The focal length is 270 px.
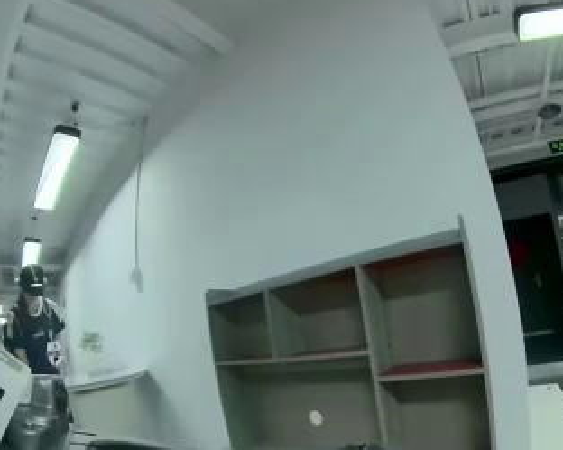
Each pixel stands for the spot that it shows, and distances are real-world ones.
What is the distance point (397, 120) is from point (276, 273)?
0.623 m

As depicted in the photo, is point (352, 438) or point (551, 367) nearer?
point (352, 438)

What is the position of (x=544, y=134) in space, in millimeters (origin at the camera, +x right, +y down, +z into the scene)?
(2429, -1111, 1959)

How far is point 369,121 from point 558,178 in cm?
301.2

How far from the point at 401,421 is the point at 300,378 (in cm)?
36.2

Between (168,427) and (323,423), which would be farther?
(168,427)

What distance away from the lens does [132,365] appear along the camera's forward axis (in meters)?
1.704

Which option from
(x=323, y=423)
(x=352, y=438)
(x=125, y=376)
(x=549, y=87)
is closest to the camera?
(x=352, y=438)

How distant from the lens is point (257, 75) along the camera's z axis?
1300mm

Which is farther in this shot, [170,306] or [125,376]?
[170,306]

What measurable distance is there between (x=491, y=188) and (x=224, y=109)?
4.040 ft

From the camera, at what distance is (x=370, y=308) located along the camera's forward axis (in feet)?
1.977

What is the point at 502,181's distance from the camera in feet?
8.385

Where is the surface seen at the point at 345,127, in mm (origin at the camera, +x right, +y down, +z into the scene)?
(193, -323, 894)

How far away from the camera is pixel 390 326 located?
25.10 inches

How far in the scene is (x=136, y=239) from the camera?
183.2 centimetres

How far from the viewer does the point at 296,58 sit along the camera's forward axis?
114.9 centimetres

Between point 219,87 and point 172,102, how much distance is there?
0.558 meters

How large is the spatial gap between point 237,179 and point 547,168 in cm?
329.1

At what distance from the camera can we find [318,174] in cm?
92.0

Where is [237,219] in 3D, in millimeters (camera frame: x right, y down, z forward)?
(-175, -23, 1145)

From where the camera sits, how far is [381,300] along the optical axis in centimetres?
65.8

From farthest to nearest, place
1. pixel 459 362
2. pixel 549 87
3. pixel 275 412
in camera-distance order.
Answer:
pixel 549 87 → pixel 275 412 → pixel 459 362
